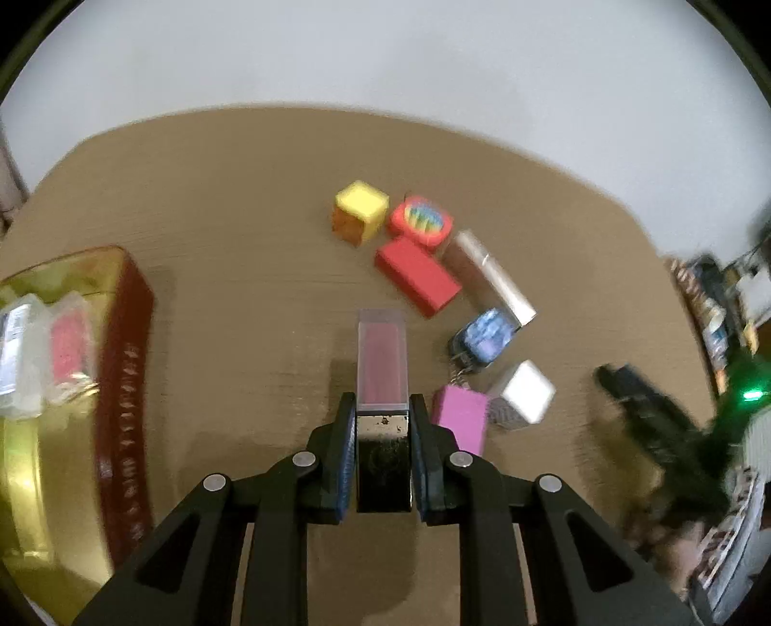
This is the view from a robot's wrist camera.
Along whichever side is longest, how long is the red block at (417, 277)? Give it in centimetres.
Best guess, 6.2 centimetres.

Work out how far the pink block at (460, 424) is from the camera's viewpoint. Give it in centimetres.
Approximately 15.7 centimetres.

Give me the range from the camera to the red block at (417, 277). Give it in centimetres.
Approximately 20.3 centimetres.

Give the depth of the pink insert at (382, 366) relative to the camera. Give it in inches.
Its depth is about 4.7 inches.

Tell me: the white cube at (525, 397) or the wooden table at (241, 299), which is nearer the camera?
That would be the white cube.

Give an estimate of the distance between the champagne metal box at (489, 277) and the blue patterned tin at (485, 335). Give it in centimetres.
About 4.6 centimetres apart.

